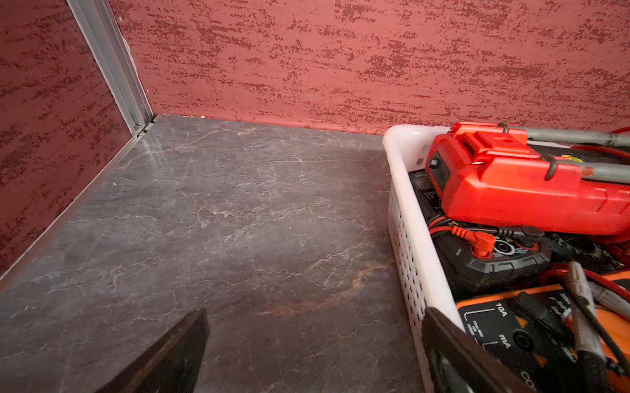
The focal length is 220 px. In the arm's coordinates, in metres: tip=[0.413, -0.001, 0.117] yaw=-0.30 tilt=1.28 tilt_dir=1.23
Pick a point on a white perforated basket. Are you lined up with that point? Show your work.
White perforated basket: pixel (408, 141)
Spot straight below the gripper: (296, 373)
Offset right in the picture ≈ 0.100 m
Offset up in the picture ≈ 0.167 m
Picture right, in the arm's axes = (cos(yaw), sin(yaw)) = (cos(-0.30), sin(-0.30)) = (0.955, -0.296)
Picture up, in the arm's axes = (-sin(yaw), cos(yaw)) = (0.296, 0.955)
Move = offset right * picture right + offset up * picture up = 0.100 * (0.955, -0.296) + 0.167 * (0.296, 0.955) = (0.145, 0.130) m
Target = tip + move = (0.413, -0.001) + (0.145, 0.130) = (0.558, 0.129) m
Distance to move = sqrt(0.145^2 + 0.130^2) = 0.195 m
Lined up (within 0.02 m)? 0.195 >= 0.02, so no
